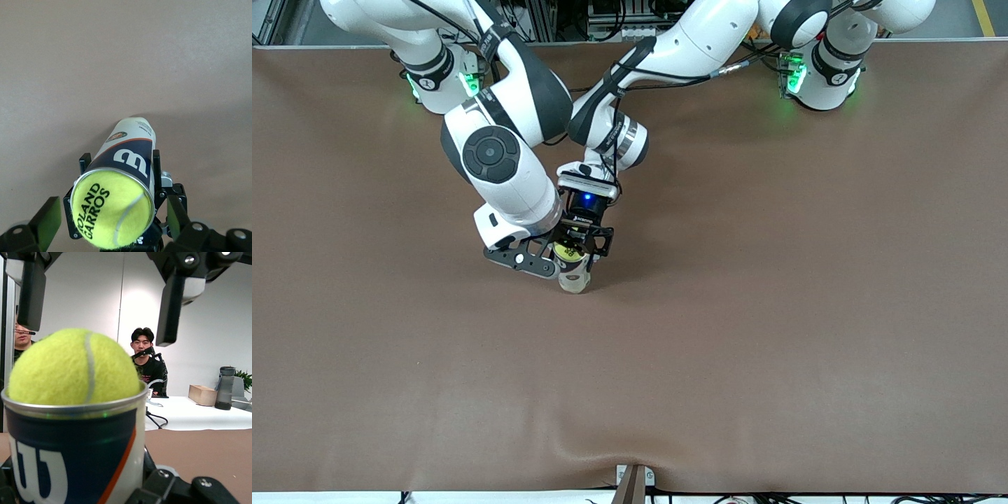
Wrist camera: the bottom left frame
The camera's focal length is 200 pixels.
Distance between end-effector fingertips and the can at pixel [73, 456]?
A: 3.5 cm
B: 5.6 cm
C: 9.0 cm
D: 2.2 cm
C: 9.0 cm
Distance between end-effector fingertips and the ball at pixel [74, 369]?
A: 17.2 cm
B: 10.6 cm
B: 10.6 cm
